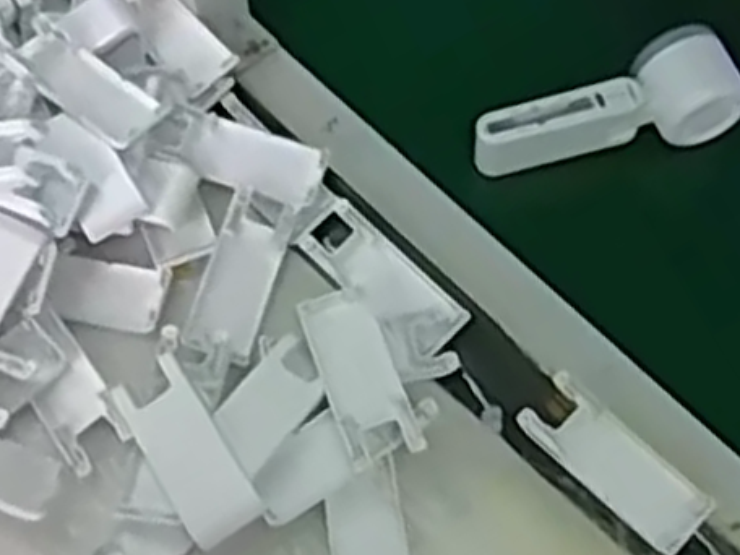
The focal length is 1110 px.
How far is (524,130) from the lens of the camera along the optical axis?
661mm

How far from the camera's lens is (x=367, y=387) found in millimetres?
578

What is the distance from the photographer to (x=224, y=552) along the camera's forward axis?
565 mm

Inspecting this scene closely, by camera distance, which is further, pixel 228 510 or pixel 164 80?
pixel 164 80

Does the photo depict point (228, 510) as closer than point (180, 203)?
Yes

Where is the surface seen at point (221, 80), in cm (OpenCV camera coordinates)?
(-9.1, -12.1, 68.5)

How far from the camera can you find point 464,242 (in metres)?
0.664

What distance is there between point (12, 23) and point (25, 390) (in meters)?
0.237

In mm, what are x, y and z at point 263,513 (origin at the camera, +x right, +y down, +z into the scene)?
(-53, 117, 555)

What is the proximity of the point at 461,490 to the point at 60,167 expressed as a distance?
277 millimetres

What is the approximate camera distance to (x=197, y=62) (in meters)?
0.684

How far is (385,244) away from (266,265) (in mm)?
70

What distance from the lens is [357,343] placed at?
595 millimetres

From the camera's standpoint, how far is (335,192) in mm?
658

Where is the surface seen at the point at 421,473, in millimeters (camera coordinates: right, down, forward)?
(27, 102, 583)

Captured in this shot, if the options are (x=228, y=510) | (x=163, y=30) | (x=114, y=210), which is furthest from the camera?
(x=163, y=30)

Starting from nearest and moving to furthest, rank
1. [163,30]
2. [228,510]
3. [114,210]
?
1. [228,510]
2. [114,210]
3. [163,30]

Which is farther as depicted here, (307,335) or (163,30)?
(163,30)

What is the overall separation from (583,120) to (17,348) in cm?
35.1

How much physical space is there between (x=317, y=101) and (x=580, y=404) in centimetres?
26.0

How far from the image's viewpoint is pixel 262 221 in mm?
646

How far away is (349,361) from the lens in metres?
0.591

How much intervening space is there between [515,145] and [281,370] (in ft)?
0.657
